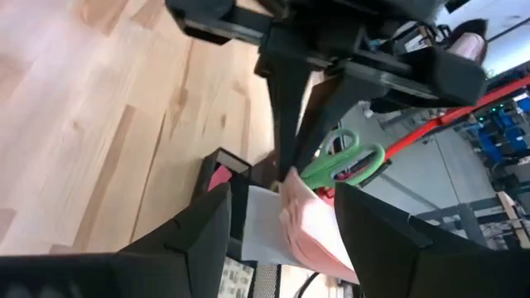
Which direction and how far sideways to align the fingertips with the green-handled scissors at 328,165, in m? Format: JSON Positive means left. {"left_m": -0.063}
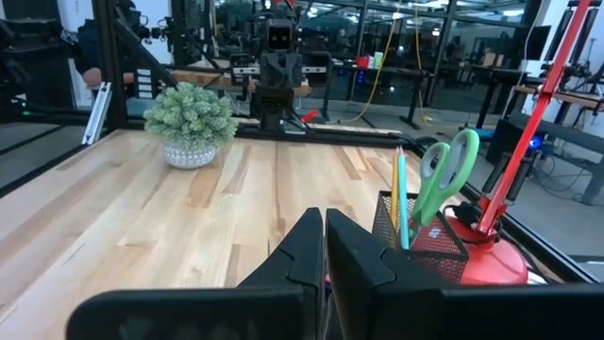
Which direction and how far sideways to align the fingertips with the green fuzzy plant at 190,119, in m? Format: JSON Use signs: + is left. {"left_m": 0.188}
